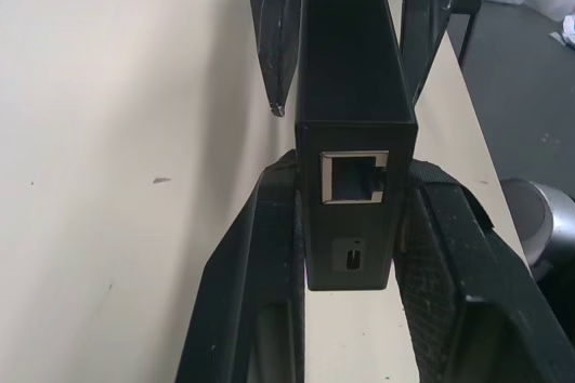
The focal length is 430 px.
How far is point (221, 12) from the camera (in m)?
0.274
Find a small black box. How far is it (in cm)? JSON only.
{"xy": [355, 111], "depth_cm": 7.4}
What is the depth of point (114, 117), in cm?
19.6
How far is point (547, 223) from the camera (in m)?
0.377
